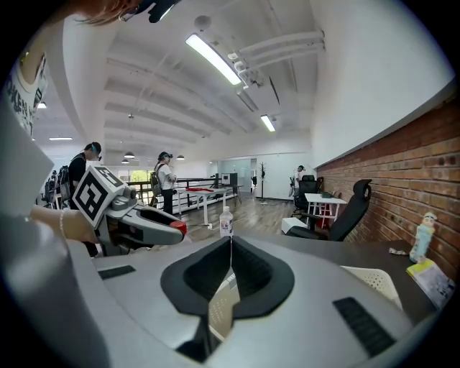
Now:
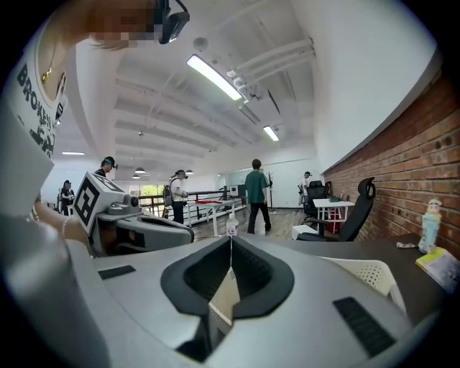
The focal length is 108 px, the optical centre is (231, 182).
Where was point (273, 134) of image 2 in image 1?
[270, 124]
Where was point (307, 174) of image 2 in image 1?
[301, 168]
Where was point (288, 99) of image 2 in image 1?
[289, 89]
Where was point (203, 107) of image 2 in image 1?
[198, 90]
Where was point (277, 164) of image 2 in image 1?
[270, 155]
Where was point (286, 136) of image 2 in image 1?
[283, 127]
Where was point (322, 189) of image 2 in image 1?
[314, 183]
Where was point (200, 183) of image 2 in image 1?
[191, 170]
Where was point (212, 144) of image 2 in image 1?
[206, 130]
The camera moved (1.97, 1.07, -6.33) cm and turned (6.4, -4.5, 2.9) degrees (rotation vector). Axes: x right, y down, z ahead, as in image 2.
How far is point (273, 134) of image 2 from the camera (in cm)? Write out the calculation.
Same point in image 1: (270, 124)
Lens distortion: too large to triangulate
Depth by eye ≈ 346.4 cm
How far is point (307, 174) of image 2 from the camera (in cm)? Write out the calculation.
Same point in image 1: (301, 168)
Lens distortion: too large to triangulate
Depth by eye ≈ 371.8 cm
